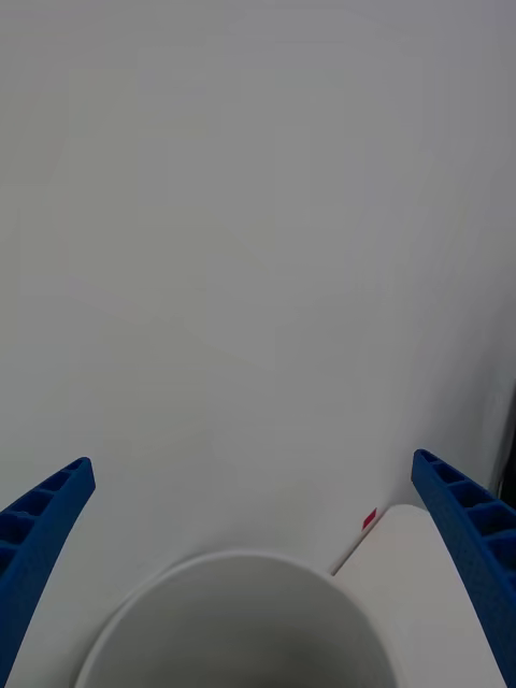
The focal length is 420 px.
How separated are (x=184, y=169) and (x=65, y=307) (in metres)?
0.12

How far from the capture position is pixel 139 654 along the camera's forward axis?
319 mm

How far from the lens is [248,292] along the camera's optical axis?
337mm

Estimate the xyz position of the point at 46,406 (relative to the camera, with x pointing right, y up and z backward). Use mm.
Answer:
(-119, -34, -239)

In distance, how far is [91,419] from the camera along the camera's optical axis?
10.31 inches

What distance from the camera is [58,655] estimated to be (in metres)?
0.28

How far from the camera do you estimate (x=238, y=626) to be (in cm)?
37.1

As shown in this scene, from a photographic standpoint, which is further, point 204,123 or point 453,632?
point 453,632

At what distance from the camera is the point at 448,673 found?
0.47 metres

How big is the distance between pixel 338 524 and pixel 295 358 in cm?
28.6

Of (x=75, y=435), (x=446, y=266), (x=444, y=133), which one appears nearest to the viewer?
(x=75, y=435)

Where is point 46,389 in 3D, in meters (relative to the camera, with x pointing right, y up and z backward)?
(-0.118, -0.024, -0.237)

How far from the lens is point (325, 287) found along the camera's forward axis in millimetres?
411

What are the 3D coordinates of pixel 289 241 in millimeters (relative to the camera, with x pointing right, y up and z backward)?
(28, 89, -358)

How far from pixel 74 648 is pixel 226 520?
0.478 feet

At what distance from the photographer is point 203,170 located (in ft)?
0.92

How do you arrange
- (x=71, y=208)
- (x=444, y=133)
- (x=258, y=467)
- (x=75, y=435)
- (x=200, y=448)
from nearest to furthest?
(x=71, y=208) < (x=75, y=435) < (x=200, y=448) < (x=258, y=467) < (x=444, y=133)

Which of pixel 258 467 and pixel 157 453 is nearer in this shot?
pixel 157 453

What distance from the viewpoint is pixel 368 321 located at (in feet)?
1.59

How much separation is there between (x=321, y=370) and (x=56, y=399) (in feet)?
0.89

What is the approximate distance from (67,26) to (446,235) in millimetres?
519

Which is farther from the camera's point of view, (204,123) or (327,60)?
(327,60)

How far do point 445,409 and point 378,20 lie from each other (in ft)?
1.96
